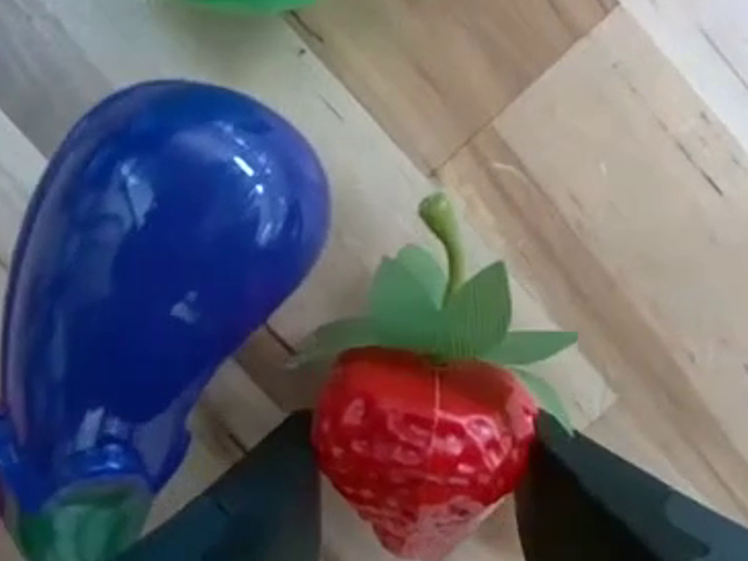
If this photo were turned upside down, would the glossy blue-purple toy eggplant show up to the left or right of the strawberry at pixel (427, 406)?
[A] right
[B] left
A
If the glossy blue-purple toy eggplant is to end up where the strawberry at pixel (427, 406) is now, must it go left or right in the camera view?
[A] left
[B] right
B
